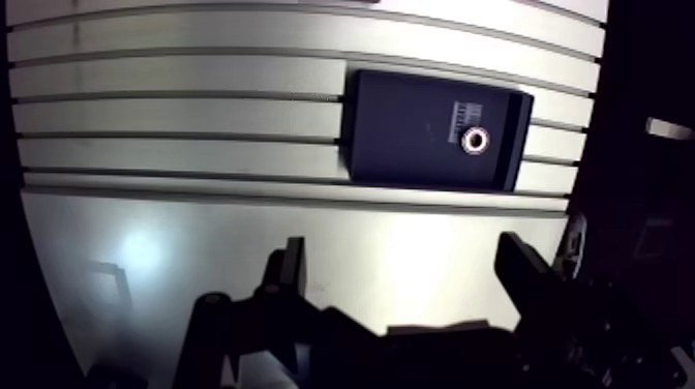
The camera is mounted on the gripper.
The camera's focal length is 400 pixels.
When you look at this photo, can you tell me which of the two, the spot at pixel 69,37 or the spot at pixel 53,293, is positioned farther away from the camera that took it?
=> The spot at pixel 53,293
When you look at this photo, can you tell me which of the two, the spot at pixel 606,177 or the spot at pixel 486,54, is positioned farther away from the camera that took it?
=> The spot at pixel 606,177
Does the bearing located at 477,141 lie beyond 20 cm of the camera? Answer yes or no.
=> Yes
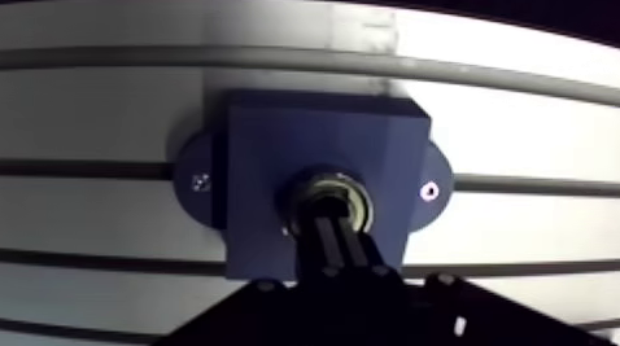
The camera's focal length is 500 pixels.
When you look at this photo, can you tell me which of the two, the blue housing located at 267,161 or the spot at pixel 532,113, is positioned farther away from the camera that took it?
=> The spot at pixel 532,113
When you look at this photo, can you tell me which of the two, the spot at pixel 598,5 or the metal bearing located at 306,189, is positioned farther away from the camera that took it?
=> The spot at pixel 598,5
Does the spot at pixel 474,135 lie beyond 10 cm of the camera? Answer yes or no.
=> Yes
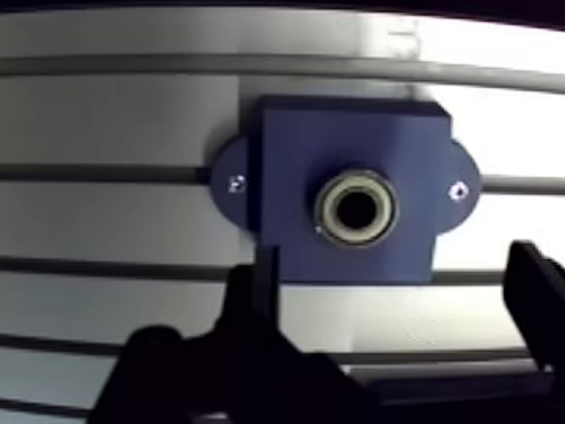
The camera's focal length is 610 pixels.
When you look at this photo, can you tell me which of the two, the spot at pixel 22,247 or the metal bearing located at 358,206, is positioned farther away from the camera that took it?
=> The spot at pixel 22,247
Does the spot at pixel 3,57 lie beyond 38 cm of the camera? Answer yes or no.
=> No
